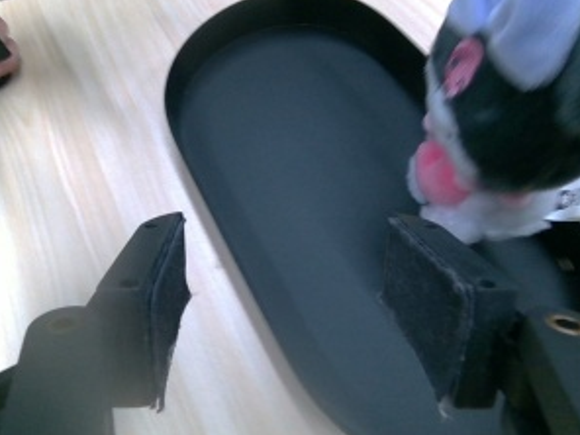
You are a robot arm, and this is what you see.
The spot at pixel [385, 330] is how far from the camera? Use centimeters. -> I'd estimate 22.4 centimeters.
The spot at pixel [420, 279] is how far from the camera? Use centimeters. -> I'd estimate 8.6 centimeters.
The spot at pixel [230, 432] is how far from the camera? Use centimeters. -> I'd estimate 20.5 centimeters.
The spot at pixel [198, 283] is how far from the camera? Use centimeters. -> I'd estimate 23.7 centimeters.
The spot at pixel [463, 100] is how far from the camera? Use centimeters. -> I'd estimate 16.7 centimeters.
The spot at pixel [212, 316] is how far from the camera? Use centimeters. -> I'd estimate 22.9 centimeters.
